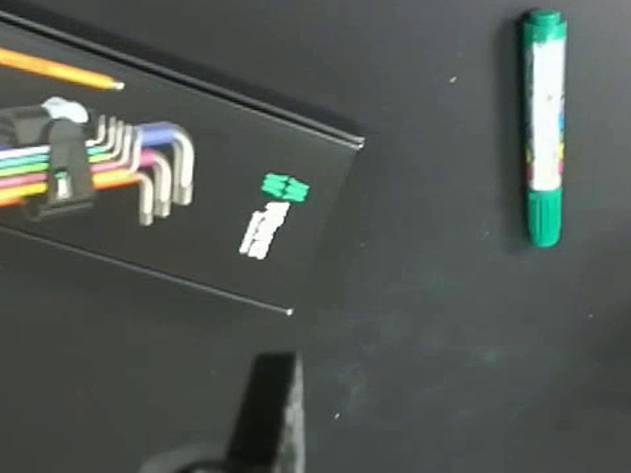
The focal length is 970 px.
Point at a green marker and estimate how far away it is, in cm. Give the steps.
Location: (542, 24)
Edge pixels: (544, 11), (544, 247)
Size in pixels = 247 − 11 = 236 px
Actual size ≈ 11.9 cm
Distance from the camera = focal length × actual size / size in pixels = 970 × 11.9 / 236 = 48.9 cm
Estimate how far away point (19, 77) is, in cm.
41.3
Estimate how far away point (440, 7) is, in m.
0.46
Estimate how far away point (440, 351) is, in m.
0.54
